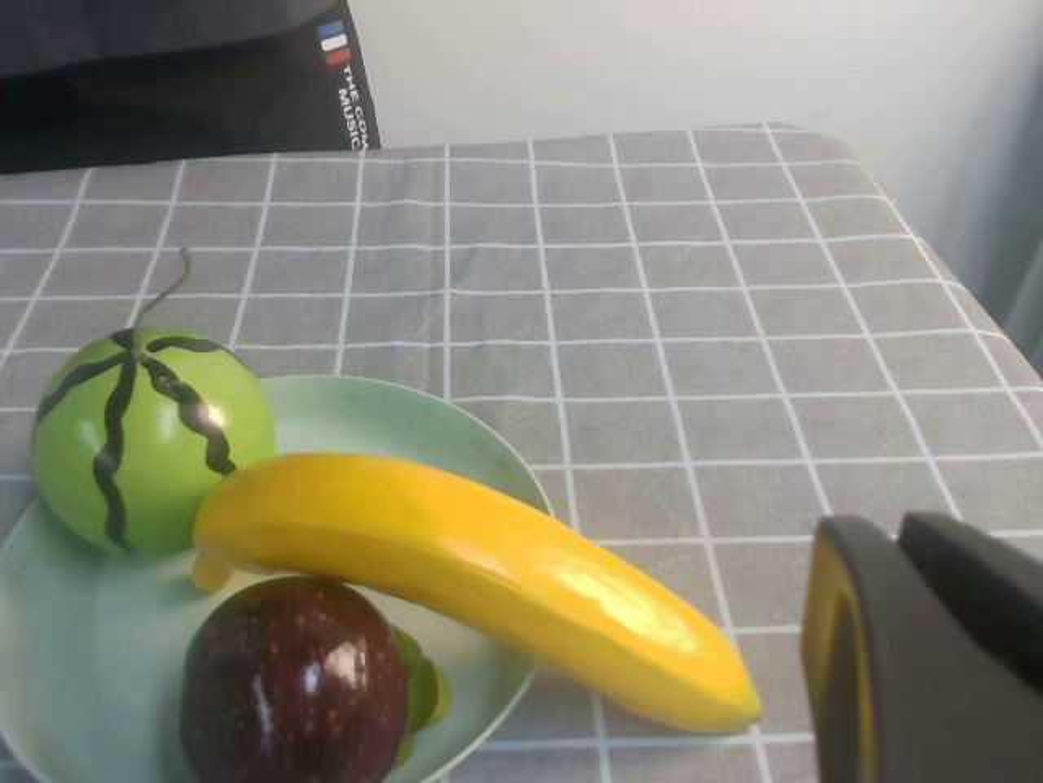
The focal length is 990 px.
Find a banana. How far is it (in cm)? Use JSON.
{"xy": [418, 534], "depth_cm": 27.6}
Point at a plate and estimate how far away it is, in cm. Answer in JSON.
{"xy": [95, 628], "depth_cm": 33.0}
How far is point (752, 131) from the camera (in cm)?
62.9
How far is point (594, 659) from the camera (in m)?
0.287
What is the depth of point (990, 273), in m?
1.081
